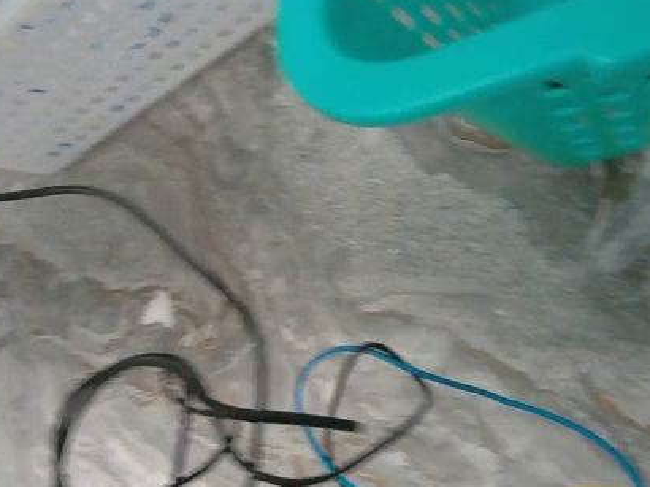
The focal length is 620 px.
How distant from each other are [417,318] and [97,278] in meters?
0.185

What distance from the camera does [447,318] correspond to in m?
0.211

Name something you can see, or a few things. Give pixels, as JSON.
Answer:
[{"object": "blue cable", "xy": [530, 406]}]

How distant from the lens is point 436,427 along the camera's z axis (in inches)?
7.84

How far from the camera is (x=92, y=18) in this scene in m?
0.260

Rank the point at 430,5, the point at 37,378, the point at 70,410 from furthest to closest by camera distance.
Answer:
the point at 37,378 > the point at 70,410 > the point at 430,5

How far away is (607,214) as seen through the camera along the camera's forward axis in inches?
7.71

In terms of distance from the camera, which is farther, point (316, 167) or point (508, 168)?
point (316, 167)

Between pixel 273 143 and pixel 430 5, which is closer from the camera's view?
pixel 430 5

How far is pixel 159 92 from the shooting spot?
330mm

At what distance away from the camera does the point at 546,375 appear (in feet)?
0.615

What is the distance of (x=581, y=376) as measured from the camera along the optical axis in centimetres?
18.2

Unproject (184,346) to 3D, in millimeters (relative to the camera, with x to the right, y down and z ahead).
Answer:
(-62, 46, 271)

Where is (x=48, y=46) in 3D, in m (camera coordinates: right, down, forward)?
(-0.118, -0.083, 0.265)

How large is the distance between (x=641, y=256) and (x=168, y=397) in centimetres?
19.2

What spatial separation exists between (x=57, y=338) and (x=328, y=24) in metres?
0.253

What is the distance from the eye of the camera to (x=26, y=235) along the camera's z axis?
1.227 ft

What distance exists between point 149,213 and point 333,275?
12.3 centimetres
